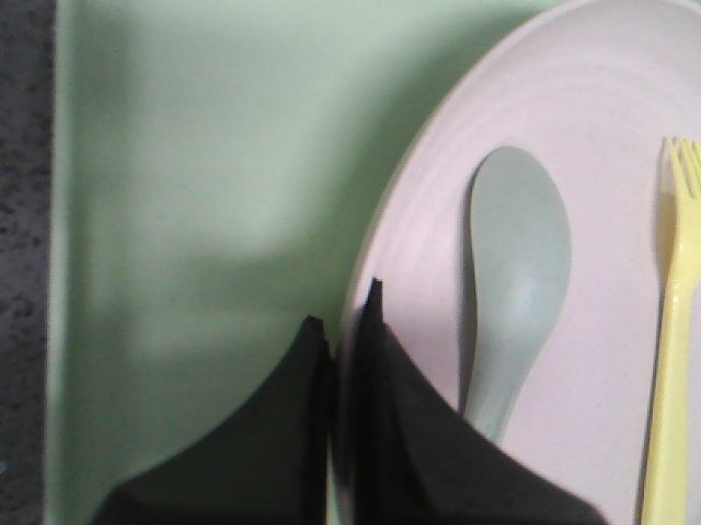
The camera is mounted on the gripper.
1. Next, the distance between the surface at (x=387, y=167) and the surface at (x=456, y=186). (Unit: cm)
~2.2 cm
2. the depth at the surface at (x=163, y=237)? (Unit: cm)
~13.1 cm
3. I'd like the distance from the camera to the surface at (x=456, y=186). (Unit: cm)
~16.7 cm
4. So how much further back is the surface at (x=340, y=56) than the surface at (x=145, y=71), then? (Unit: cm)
~2.9 cm
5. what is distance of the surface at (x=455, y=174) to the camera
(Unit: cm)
~16.6 cm
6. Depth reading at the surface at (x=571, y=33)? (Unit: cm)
~17.3 cm
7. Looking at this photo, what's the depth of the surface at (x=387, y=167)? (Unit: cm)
~16.7 cm
